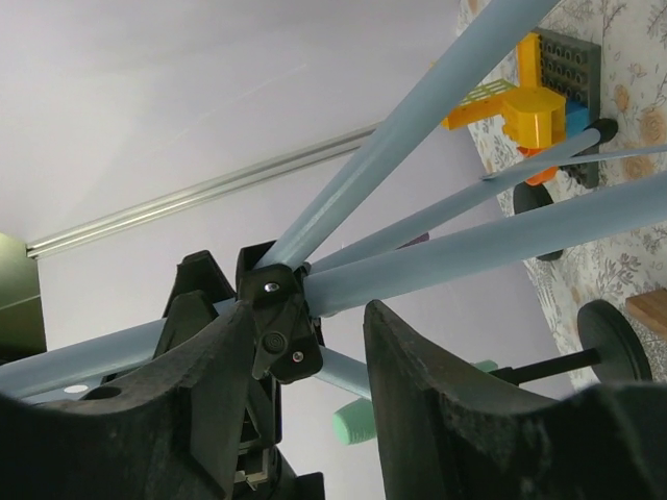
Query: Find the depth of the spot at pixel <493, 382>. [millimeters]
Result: 81
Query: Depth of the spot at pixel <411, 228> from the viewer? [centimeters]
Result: 26.1
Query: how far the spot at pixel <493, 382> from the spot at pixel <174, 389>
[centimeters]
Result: 5.6
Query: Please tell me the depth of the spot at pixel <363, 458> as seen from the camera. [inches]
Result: 28.7
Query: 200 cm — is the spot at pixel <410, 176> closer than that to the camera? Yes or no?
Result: Yes
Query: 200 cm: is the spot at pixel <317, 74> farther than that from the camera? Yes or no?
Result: No
